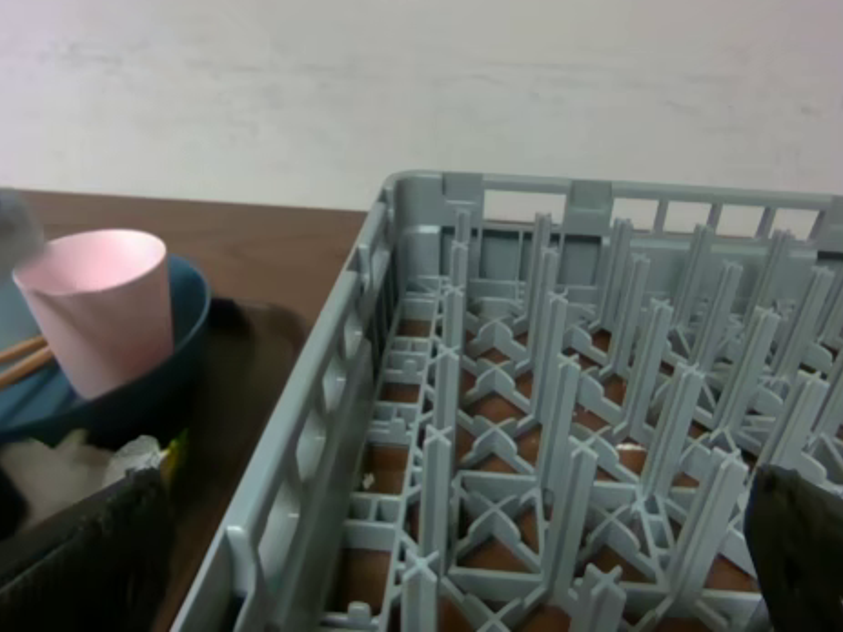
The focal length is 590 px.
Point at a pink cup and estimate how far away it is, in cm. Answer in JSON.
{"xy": [93, 301], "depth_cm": 29.5}
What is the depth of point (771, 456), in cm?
27.8
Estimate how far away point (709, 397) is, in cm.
35.1
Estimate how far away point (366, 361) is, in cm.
32.3
